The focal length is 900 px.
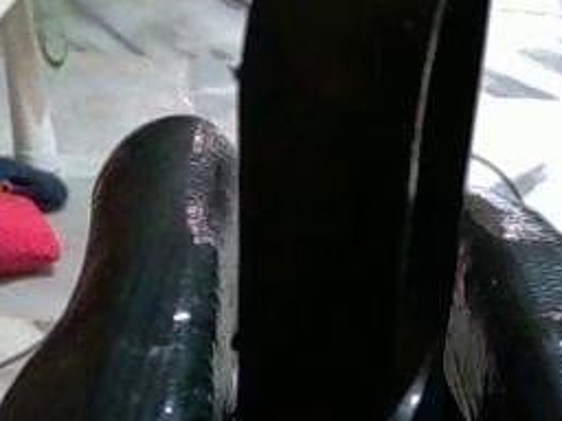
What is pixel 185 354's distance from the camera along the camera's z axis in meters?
0.06

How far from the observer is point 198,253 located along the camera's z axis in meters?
0.07

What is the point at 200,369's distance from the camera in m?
0.06

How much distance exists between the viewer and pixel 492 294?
0.07 meters
